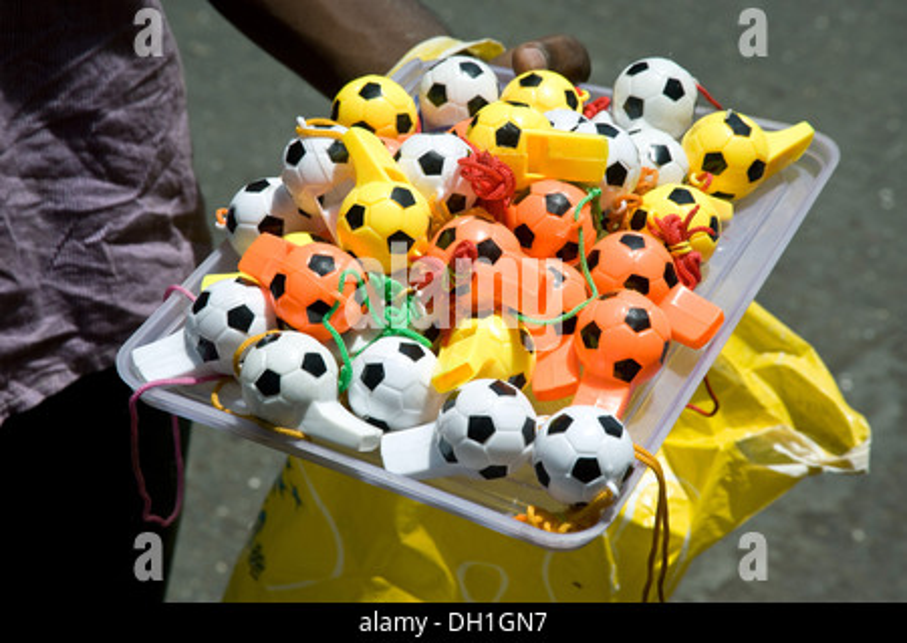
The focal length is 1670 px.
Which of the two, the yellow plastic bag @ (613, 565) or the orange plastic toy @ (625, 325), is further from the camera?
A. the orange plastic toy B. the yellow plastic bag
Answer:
B.
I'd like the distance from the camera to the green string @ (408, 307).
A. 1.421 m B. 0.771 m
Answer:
B.
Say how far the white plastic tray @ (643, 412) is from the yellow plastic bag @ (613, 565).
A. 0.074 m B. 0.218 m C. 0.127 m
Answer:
C.
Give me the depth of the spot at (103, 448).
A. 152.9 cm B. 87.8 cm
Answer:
B.
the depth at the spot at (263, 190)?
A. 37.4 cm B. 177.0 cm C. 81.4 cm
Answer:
C.
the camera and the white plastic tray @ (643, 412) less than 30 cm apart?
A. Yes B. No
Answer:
B.
